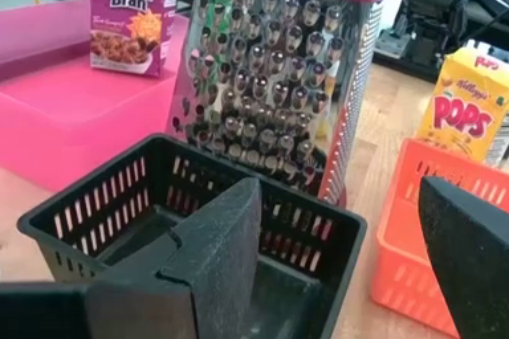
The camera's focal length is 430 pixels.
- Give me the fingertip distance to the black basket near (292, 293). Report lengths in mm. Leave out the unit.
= 188
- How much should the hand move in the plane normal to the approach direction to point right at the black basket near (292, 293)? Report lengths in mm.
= 14 left, 143 down
